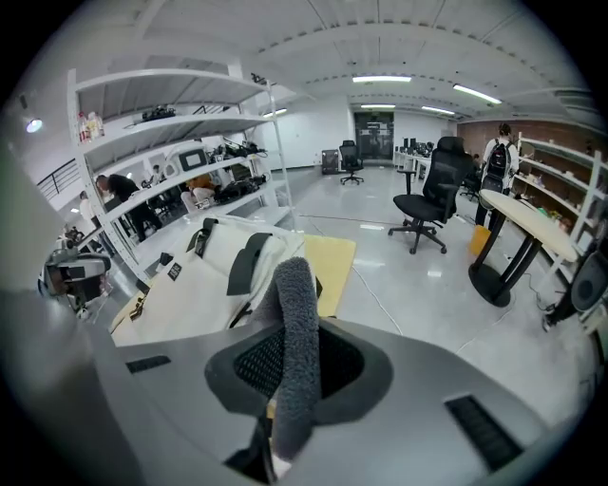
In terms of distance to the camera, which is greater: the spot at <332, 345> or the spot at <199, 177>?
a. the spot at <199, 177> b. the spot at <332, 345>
a

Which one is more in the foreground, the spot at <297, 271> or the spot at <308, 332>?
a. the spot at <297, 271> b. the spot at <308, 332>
b

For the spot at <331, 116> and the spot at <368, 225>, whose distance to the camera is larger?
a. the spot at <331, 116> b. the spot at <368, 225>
a

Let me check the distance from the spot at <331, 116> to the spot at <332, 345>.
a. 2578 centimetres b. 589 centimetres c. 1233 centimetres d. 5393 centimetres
b

